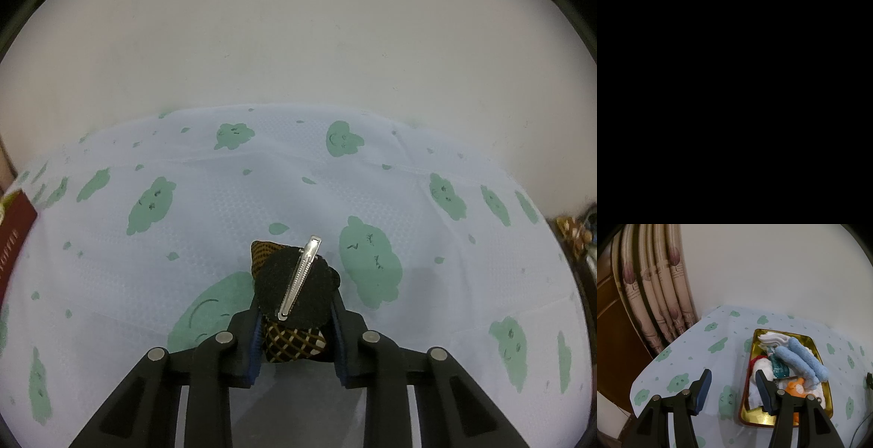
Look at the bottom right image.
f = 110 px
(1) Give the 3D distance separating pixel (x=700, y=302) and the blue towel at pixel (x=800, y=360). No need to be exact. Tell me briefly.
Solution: Roughly 639 millimetres.
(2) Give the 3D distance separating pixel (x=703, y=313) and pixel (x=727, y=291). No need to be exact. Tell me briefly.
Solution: Roughly 220 millimetres.
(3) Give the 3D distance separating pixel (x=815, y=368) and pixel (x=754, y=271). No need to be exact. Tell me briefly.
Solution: Roughly 426 millimetres.
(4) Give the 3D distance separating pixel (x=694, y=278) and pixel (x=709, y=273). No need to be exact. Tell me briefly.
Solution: Roughly 119 millimetres.
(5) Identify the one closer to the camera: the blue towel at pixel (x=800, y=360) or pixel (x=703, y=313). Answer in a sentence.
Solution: I'd say the blue towel at pixel (x=800, y=360).
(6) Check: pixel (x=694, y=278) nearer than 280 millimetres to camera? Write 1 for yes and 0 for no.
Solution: 0
